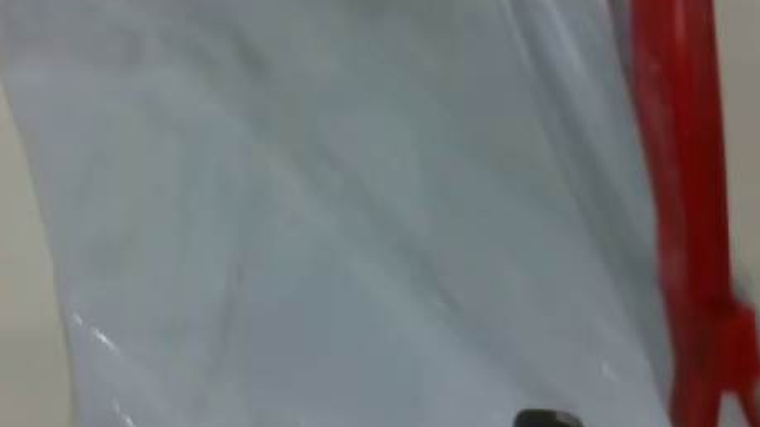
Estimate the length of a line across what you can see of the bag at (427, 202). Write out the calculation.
Actual size ≈ 20.4 cm
Edge pixels: (55, 264), (720, 155)
Size in pixels = √((720 - 55)² + (264 - 155)²) = 674 px
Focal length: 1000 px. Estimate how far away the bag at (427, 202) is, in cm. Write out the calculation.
Depth = focal length × actual size / size in pixels = 1000 × 20.4 / 674 = 30.3 cm
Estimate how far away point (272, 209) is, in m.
0.31
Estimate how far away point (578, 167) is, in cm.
28.6
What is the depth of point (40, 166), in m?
0.34
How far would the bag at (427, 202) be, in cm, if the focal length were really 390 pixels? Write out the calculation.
Depth = focal length × actual size / size in pixels = 390 × 20.4 / 674 = 11.8 cm
